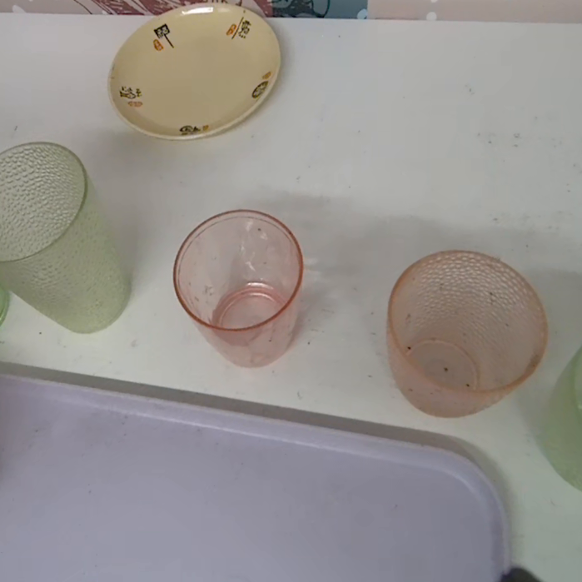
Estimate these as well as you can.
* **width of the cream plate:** 150 mm
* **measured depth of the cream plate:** 501 mm
